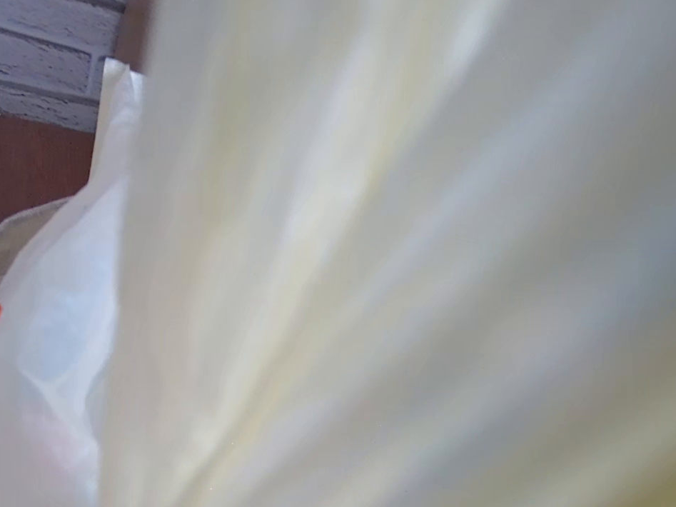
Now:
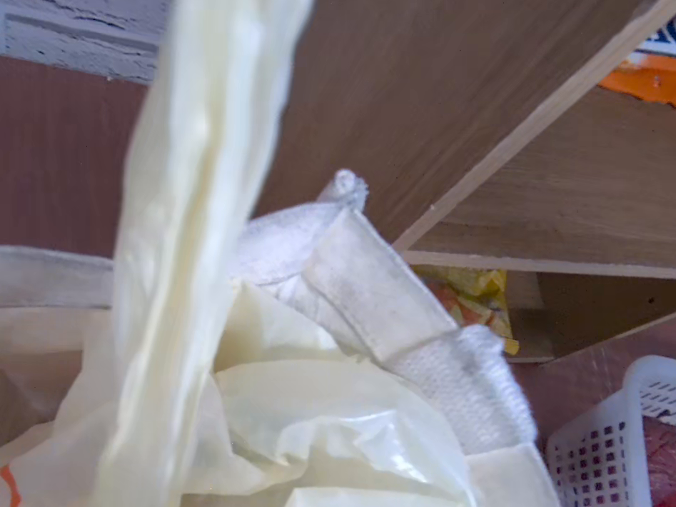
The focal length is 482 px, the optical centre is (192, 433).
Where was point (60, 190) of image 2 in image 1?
out of view
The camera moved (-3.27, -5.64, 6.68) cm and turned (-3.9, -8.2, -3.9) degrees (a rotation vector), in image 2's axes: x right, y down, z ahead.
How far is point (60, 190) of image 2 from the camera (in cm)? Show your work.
In image 1: out of view, so can't triangulate
Estimated depth ≈ 39.9 cm
